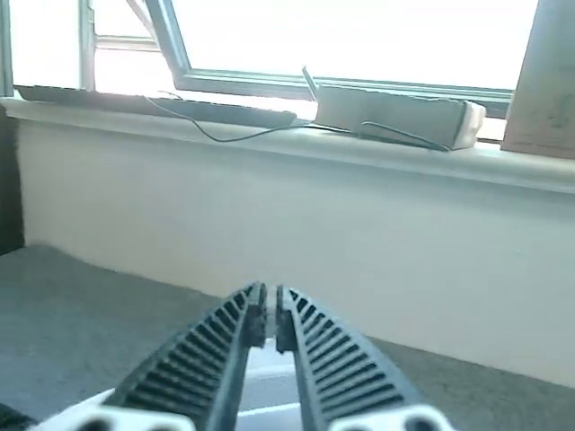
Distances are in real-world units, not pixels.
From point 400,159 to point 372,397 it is 0.428 m.
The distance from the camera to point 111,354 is 0.474 m.
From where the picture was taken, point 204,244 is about 0.613 m away.
